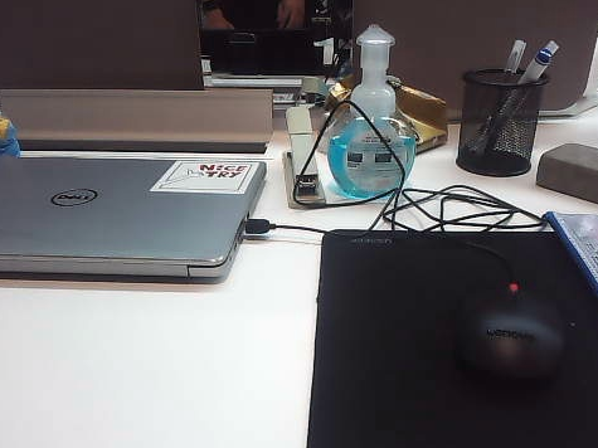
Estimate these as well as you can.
Query: Teleop here, how wide is the dark mouse so I can set the jaws in cm? Round it.
Result: 6 cm, roughly.
Query: I'd like the distance from the camera to the dark mouse. (in cm) Round it.
Result: 33 cm, roughly.
Query: how far away is the blue soap bottle from the camera in this shot
(in cm) Round it.
Result: Estimated at 57 cm.
Query: What's the 3D distance the blue soap bottle seen at column 366, row 171 to the dark mouse seen at column 509, row 336 in cm? Round it.
Result: approx 28 cm
